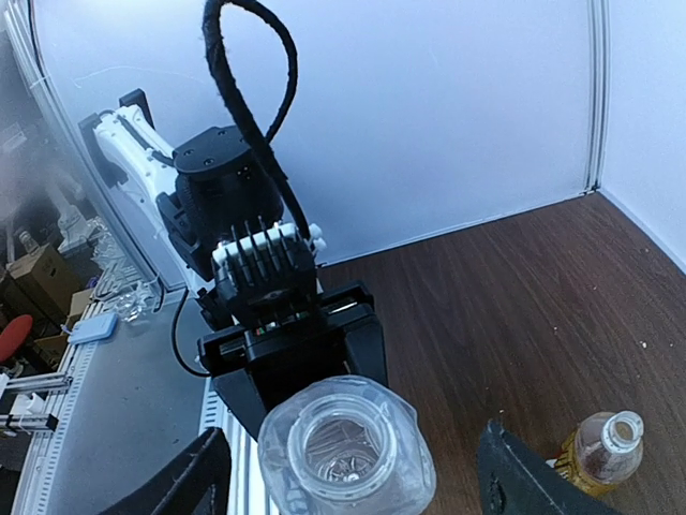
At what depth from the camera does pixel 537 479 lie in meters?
0.060

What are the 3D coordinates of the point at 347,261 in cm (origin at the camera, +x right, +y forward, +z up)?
(-0.1, 68.4, -1.1)

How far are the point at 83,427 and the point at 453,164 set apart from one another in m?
0.860

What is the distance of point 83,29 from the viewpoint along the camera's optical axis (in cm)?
40.1

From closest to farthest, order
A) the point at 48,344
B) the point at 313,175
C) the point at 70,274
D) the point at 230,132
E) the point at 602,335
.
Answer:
1. the point at 230,132
2. the point at 602,335
3. the point at 313,175
4. the point at 48,344
5. the point at 70,274

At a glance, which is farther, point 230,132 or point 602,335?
point 602,335

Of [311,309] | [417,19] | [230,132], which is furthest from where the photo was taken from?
[417,19]

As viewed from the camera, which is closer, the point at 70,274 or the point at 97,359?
the point at 97,359

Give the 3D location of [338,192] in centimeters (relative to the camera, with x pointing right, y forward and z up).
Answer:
(-1.9, 65.2, 11.4)

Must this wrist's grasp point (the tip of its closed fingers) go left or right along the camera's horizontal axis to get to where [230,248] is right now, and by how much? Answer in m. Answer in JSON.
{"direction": "left", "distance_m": 0.048}

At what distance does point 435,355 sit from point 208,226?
37.1cm

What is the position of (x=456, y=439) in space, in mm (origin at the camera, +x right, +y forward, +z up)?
(128, 382, -218)

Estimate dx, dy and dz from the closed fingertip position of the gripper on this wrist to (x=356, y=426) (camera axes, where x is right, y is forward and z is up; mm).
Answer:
(1, 28, -7)

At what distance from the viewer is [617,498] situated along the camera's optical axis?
0.260 m

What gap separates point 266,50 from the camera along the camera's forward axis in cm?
49.0

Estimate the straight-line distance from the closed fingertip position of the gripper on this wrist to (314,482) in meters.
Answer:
0.029

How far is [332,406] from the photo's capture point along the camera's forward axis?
0.123m

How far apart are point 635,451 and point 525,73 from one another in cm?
60.8

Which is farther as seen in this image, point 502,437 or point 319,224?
point 319,224

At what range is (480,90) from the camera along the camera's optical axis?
56.4 centimetres

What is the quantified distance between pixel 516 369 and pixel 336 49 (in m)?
0.532

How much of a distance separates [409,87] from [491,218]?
30.1 cm

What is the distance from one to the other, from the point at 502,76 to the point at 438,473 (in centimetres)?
62.1

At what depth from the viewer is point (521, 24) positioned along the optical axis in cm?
49.4

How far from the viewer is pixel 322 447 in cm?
11.7

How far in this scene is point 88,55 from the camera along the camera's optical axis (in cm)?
43.1

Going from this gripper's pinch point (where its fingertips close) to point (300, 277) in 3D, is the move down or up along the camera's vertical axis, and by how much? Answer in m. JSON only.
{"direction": "up", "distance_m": 0.046}
